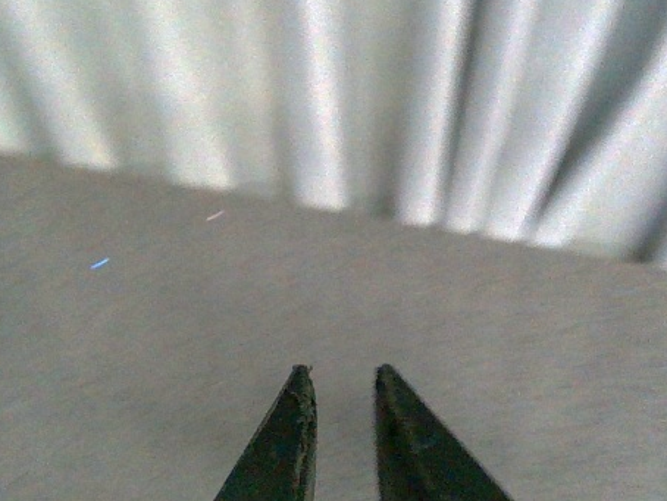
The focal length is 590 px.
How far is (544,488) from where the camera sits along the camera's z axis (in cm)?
35.6

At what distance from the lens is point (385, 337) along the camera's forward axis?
0.444 metres

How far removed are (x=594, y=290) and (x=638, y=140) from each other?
0.118 meters

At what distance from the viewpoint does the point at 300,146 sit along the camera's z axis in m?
0.533

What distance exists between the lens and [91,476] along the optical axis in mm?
366

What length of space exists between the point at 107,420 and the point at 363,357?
186 mm

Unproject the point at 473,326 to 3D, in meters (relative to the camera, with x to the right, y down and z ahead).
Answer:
(0.105, 0.057, 0.448)

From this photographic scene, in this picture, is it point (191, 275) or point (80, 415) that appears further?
point (191, 275)

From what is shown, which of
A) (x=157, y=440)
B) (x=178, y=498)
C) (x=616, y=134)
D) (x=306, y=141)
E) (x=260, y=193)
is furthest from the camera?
(x=260, y=193)

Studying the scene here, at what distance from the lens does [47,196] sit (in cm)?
59.2

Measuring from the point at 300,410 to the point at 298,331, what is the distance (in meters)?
0.368

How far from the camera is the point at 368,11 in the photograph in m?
0.441

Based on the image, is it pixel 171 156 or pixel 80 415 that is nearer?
pixel 80 415

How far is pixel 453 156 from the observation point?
48.9cm

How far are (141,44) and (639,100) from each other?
15.80 inches

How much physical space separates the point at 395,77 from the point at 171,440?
321 millimetres

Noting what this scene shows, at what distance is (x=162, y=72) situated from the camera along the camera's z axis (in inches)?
20.72

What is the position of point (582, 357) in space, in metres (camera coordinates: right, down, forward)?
(0.175, 0.076, 0.423)

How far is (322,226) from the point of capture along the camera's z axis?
0.542 m

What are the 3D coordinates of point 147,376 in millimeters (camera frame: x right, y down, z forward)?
(-136, 93, 421)

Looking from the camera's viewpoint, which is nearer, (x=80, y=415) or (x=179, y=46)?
(x=80, y=415)

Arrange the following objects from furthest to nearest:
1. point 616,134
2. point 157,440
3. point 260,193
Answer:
point 260,193 → point 616,134 → point 157,440

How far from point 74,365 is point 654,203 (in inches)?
18.39
